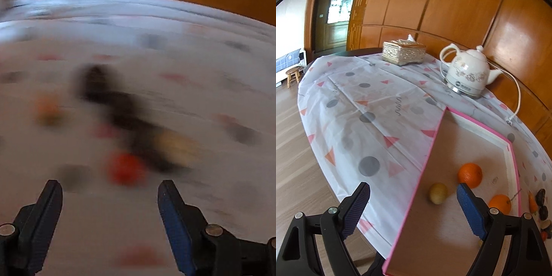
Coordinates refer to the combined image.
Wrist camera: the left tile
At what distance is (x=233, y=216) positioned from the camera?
0.611ft

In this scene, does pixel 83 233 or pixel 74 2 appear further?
pixel 74 2

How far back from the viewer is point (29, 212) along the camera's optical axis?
0.272ft

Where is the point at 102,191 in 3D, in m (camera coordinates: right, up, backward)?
(-0.029, -0.046, -0.196)

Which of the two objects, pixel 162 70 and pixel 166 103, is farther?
pixel 162 70

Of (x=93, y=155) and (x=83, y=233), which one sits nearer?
(x=83, y=233)

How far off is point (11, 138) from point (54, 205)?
163mm

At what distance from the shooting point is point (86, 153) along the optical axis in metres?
0.22

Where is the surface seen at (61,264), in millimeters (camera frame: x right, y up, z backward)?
(-55, -98, -152)

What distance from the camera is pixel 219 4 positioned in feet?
1.30

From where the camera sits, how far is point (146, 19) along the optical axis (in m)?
0.34

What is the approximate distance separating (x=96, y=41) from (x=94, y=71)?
0.12 meters

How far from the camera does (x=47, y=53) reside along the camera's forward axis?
32.2 cm

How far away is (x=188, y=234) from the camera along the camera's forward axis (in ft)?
0.26

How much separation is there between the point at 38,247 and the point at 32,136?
17.6 cm

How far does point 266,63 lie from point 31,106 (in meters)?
0.34

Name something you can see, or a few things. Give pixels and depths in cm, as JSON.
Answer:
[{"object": "small red-orange fruit", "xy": [125, 167], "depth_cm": 19.1}, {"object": "worktop", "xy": [247, 86], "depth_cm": 29.8}]

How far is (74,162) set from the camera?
212 mm
